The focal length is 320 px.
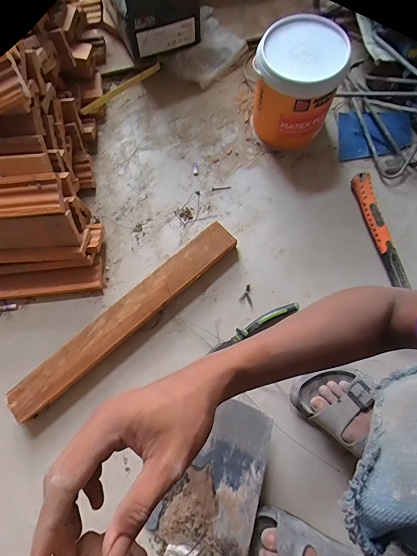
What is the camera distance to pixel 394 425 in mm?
165

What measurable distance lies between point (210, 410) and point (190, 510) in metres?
0.359

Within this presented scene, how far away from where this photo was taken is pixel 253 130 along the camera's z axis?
69.0 centimetres

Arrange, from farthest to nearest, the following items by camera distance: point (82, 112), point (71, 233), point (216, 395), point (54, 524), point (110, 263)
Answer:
point (82, 112) → point (110, 263) → point (71, 233) → point (216, 395) → point (54, 524)

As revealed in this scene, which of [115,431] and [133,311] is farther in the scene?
[133,311]

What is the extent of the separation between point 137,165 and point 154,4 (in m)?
0.294

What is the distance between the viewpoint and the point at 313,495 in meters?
0.517

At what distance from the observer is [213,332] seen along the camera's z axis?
58.0 centimetres

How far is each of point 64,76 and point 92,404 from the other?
2.118 feet

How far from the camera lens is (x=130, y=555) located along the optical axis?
0.759ft

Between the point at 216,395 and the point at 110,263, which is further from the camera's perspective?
the point at 110,263

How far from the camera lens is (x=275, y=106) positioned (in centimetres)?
58.2

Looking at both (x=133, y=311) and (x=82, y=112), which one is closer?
(x=133, y=311)

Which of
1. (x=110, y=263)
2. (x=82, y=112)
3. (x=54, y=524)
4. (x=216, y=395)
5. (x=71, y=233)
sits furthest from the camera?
(x=82, y=112)

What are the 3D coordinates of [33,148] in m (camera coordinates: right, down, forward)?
(-0.279, -0.207, 0.518)

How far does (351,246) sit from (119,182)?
0.484m

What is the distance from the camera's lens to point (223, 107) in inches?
28.21

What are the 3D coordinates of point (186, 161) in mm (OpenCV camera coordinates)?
(-48, -247, 687)

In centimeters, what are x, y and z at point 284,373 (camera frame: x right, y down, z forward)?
(7.4, 9.2, 31.2)

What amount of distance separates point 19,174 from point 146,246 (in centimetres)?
24.1

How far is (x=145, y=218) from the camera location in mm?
657

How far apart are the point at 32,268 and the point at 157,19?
1.782 ft

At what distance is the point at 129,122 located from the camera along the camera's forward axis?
71.7cm
